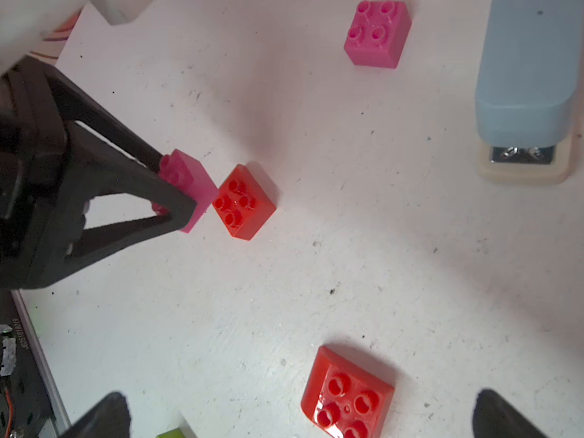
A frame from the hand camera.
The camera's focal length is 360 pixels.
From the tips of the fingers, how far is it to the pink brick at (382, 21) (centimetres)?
My estimate: 21.4 cm.
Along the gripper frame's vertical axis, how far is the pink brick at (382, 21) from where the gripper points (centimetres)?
It's 8.6 cm up.
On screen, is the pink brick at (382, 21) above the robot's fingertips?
Yes.
